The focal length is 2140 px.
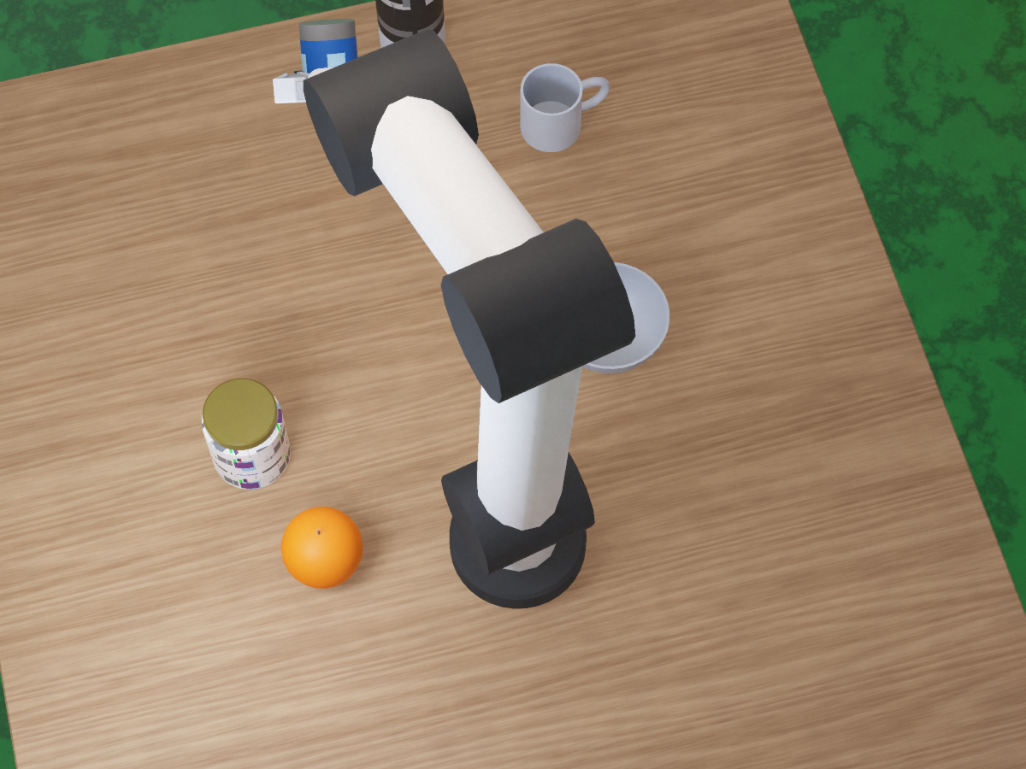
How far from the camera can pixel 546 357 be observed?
161.8 cm

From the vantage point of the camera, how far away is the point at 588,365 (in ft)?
7.347

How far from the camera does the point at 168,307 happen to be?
2327 mm

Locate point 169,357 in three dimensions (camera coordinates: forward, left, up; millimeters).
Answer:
(2301, 370, 29)

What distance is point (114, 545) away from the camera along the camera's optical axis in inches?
86.91

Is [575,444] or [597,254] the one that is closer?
[597,254]

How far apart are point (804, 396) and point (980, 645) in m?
0.322

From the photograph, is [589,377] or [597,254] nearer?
[597,254]

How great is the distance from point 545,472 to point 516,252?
1.071 feet

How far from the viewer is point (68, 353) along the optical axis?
2.304m

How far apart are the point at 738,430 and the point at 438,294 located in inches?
14.16

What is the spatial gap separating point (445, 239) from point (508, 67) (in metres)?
0.812

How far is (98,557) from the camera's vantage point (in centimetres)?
220.2

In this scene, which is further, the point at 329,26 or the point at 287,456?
the point at 287,456

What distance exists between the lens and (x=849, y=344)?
230.4cm

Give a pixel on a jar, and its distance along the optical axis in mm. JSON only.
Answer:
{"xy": [245, 433], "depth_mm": 2139}

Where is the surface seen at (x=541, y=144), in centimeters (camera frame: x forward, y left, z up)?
(239.9, -3.2, 27.0)

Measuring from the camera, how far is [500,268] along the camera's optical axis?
1.622 metres
